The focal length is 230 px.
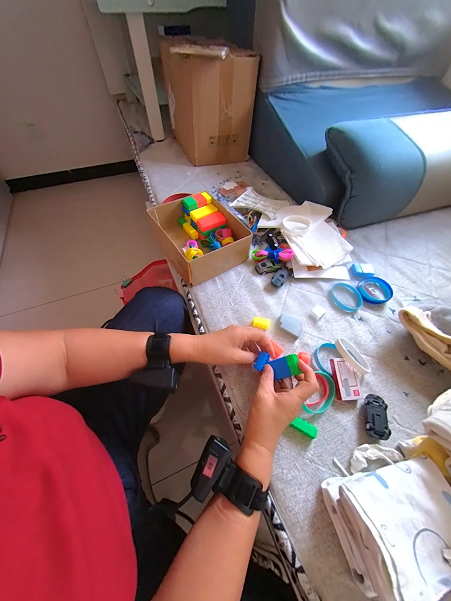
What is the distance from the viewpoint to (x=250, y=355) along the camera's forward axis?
383 mm

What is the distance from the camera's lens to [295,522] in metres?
0.299

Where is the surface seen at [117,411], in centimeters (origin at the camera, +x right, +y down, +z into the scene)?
(-20.1, 20.6, 42.1)

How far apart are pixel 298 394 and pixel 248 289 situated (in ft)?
0.836

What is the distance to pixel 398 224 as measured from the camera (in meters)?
0.665

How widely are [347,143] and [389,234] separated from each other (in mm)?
268

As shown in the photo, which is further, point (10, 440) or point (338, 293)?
point (338, 293)

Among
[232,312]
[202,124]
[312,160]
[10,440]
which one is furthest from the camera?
[202,124]

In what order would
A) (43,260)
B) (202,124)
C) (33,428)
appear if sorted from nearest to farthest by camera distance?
1. (33,428)
2. (202,124)
3. (43,260)

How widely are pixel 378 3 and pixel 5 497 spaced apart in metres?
1.232

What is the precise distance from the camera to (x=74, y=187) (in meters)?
1.569

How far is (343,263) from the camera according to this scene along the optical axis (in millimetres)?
561

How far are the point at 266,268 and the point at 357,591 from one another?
0.497 m

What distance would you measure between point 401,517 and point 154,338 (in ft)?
1.199

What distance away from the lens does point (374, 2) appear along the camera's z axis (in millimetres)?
627

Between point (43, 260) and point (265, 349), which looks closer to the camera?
point (265, 349)

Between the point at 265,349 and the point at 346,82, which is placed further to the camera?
the point at 346,82

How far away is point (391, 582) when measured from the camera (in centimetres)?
21.0

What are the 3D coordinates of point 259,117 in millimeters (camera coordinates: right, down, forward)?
(114, -612, 761)

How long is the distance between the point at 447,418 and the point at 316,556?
0.767 feet

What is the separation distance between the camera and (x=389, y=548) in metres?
0.221

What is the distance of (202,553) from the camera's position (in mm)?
253

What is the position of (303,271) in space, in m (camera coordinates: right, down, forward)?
(0.184, -0.068, 0.535)
